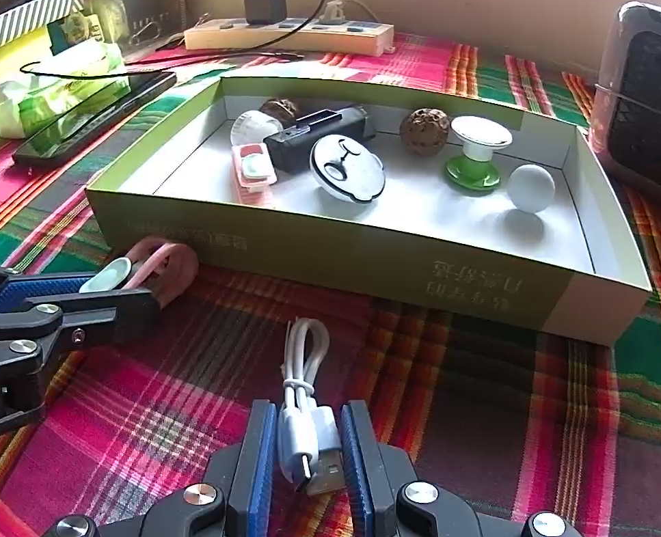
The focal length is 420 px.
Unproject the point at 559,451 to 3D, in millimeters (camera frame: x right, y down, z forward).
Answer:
(81, 61, 120)

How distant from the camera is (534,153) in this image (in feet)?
0.80

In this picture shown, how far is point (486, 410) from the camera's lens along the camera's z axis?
0.13 metres

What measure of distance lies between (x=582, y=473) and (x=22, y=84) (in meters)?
0.49

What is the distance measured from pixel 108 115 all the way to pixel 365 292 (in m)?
0.27

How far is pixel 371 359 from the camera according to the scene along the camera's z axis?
14.8 cm

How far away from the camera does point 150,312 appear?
0.14 meters

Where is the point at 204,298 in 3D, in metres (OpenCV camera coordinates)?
(-0.052, 0.012, 0.169)

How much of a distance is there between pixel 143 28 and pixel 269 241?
0.56m

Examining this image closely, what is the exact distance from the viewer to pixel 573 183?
0.22 meters

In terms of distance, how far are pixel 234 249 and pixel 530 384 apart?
126mm

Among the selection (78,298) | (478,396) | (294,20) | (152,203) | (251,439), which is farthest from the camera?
(294,20)

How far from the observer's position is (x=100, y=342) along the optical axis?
0.12 m

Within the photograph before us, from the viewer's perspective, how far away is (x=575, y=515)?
0.338ft

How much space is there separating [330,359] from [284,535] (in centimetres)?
6.4

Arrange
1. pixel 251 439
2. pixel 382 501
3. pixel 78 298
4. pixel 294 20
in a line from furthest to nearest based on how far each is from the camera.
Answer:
pixel 294 20, pixel 78 298, pixel 251 439, pixel 382 501

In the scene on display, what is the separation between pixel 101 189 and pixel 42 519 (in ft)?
0.45

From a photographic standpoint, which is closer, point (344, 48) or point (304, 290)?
point (304, 290)

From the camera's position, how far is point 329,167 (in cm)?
19.9

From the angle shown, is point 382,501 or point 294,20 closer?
point 382,501

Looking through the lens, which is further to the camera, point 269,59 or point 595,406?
point 269,59

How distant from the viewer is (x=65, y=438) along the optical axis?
12.0 centimetres

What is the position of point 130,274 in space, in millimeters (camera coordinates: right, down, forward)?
(-73, 1, 142)
